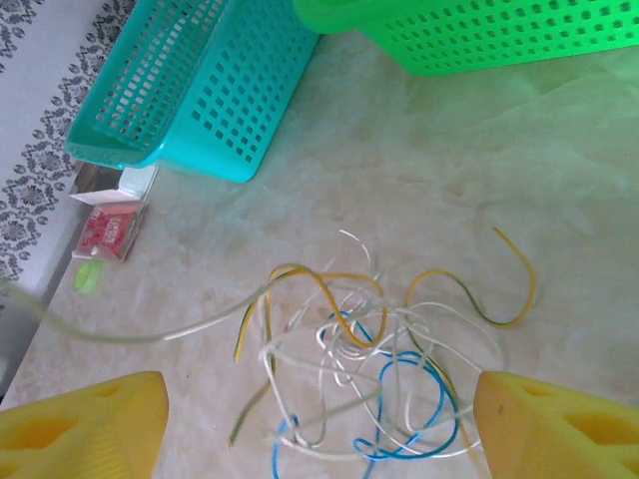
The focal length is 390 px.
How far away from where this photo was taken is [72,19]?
60.6cm

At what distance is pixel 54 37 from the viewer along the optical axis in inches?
23.33

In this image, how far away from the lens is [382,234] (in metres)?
0.260

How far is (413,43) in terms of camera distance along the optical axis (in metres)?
0.236

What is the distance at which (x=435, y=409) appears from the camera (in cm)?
20.0

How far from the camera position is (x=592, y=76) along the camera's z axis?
21.3 centimetres

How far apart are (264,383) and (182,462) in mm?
96

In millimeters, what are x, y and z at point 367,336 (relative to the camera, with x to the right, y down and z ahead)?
(29, 57, 239)

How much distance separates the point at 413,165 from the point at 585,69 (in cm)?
10.7

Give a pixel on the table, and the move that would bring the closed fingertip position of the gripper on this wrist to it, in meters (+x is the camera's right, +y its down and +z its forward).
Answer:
[449, 180], offset (0.080, -0.075, 0.151)

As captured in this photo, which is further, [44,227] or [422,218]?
[44,227]

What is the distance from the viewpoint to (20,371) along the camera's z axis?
1.805 ft

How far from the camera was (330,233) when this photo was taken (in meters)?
0.289

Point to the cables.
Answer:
(369,369)

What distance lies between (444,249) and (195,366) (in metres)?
0.224

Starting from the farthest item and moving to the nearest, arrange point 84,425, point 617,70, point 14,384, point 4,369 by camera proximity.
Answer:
1. point 4,369
2. point 14,384
3. point 617,70
4. point 84,425

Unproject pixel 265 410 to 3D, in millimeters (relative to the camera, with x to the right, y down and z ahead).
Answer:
(-37, 113, 266)

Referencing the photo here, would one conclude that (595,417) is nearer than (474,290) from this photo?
Yes

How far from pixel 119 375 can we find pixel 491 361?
35.6cm
